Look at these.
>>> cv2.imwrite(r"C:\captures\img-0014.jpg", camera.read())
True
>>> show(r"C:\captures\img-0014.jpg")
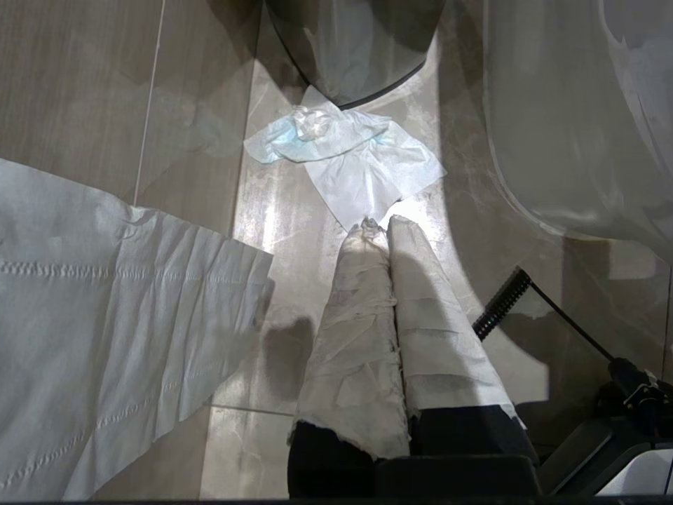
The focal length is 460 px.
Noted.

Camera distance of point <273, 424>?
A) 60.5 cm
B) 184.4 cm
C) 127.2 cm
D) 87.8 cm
A)
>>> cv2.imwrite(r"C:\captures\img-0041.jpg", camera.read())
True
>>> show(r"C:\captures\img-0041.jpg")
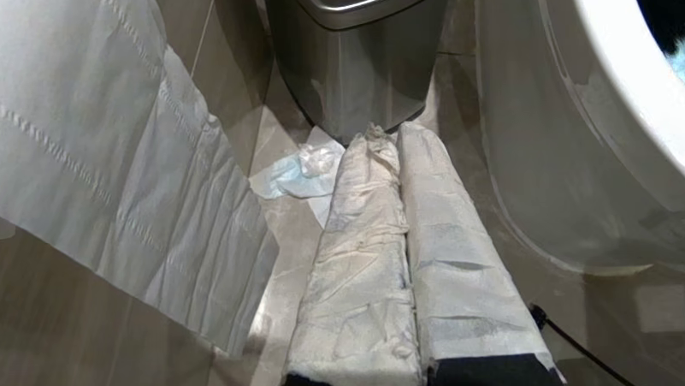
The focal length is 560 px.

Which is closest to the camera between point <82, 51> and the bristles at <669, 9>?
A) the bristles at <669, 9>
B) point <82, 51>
B)
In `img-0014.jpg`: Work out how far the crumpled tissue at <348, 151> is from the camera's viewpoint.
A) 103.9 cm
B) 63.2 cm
B)
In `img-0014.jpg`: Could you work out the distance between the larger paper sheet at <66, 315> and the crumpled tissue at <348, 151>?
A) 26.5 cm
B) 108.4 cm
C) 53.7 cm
C)
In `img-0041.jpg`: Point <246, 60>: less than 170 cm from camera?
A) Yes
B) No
A)
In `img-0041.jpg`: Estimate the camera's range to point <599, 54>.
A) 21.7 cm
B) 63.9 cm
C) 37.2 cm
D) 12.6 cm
C)
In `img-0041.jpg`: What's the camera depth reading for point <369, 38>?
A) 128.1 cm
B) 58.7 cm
B)
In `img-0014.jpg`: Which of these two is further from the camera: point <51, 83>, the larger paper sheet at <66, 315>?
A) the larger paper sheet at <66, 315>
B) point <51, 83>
B)
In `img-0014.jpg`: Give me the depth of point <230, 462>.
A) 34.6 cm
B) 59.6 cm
B)
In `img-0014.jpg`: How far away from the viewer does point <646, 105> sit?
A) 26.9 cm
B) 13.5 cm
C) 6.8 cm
A)
